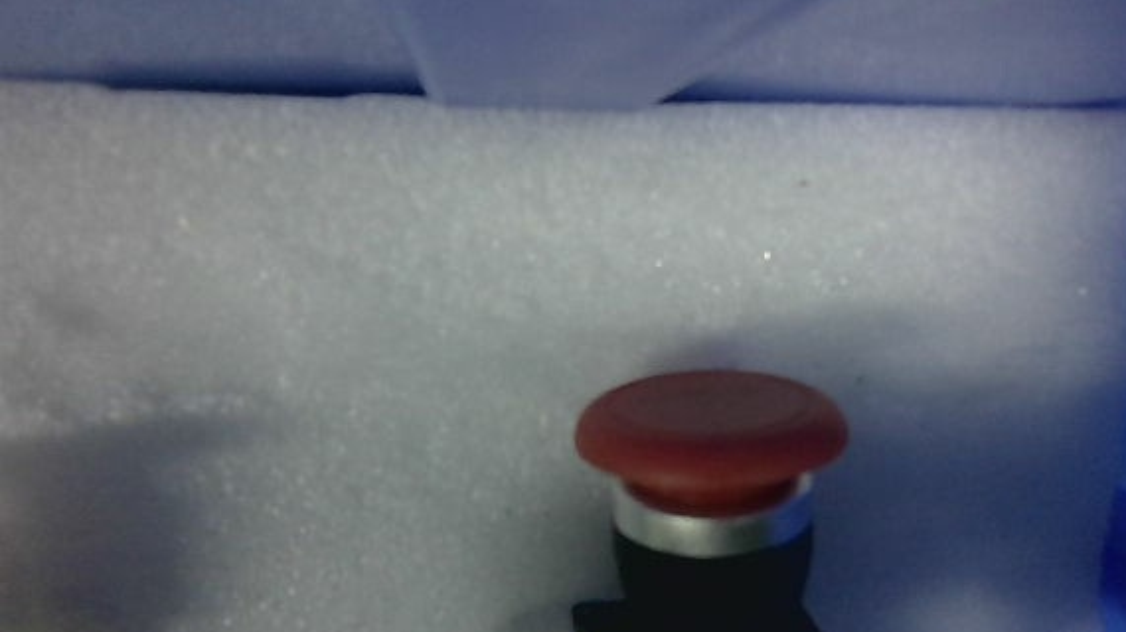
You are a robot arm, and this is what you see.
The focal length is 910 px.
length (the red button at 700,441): 4.0 cm
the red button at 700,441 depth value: 13.0 cm
